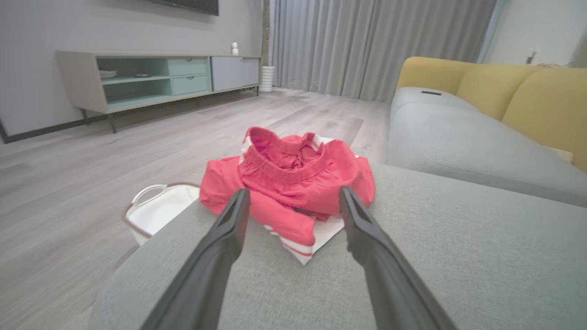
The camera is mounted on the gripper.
(1) What depth does the camera see pixel (166, 159) at (inches)?
Solution: 49.6
(2) Give me the depth of the garment located at (294, 183). Use inches. Not visible? Then just say "N/A".
Solution: 11.6
(3) Compute the norm of the vector from pixel (112, 26) to pixel (263, 173). Use inches.
Solution: 87.2
